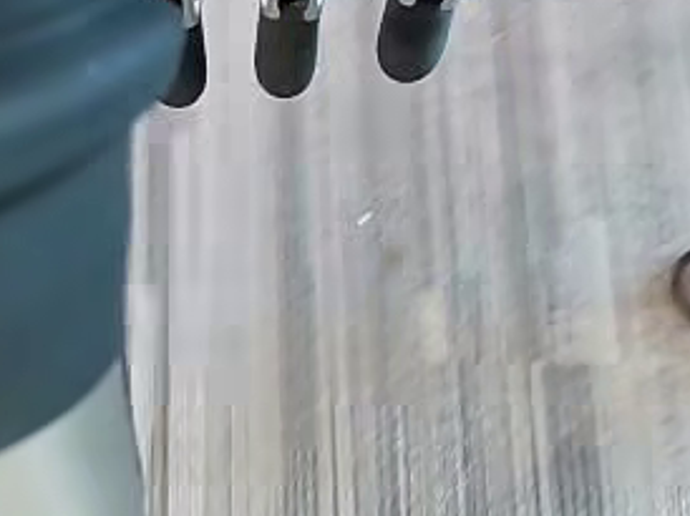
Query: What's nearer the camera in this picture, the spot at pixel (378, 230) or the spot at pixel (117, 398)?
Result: spot at pixel (117, 398)
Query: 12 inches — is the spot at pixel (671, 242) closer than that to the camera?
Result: no
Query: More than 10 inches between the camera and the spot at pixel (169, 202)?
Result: yes
